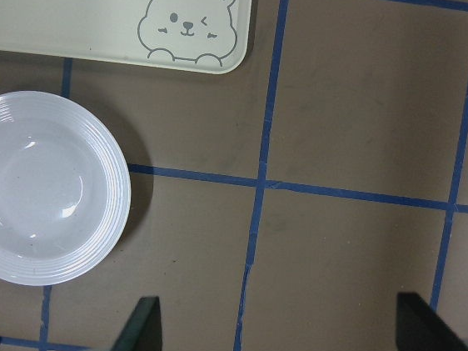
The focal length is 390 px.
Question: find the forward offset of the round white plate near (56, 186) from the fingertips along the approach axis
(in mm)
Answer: About 305mm.

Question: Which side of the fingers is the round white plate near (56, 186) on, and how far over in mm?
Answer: 242mm left, more or less.

